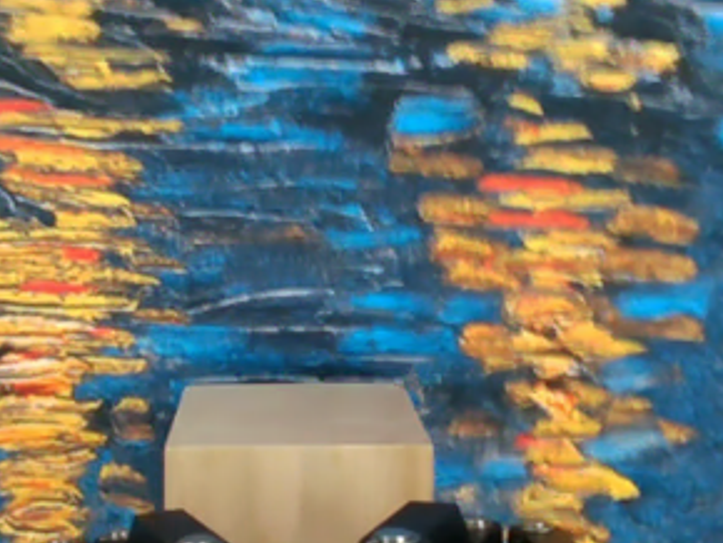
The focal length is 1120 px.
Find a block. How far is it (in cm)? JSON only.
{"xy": [297, 457], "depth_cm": 21.3}
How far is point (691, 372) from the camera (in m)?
0.306
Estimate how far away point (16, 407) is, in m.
0.311
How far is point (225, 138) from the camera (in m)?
0.309
